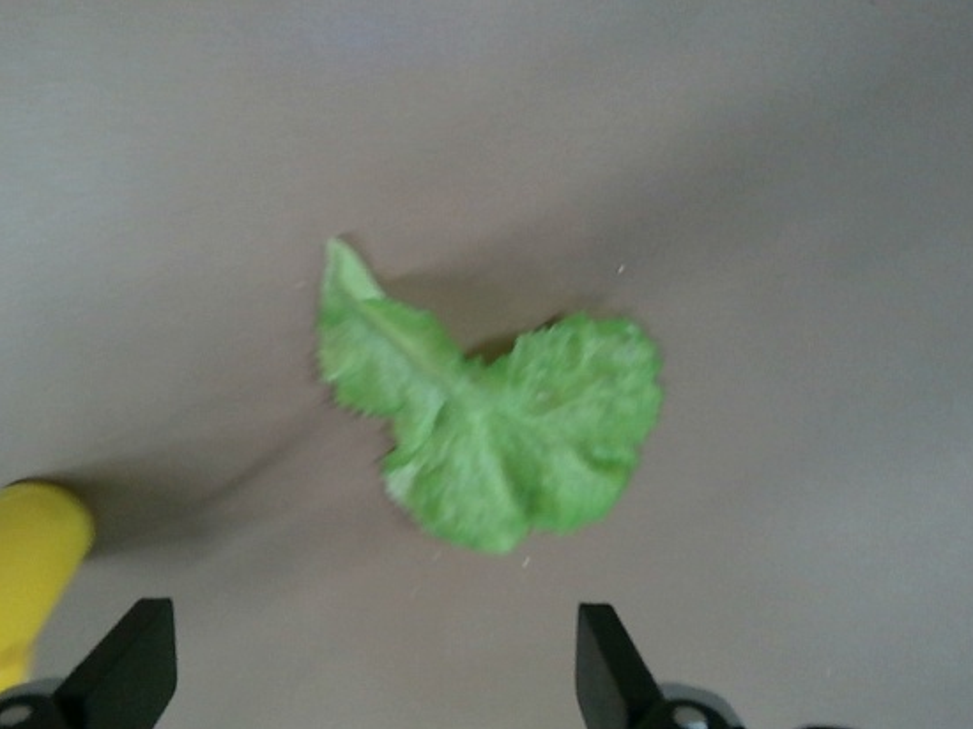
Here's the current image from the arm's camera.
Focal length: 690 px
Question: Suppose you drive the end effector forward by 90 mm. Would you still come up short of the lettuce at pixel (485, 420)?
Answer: yes

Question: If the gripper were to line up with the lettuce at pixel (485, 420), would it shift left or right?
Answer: right

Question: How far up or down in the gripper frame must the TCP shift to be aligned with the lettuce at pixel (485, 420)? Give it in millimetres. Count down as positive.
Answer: -23

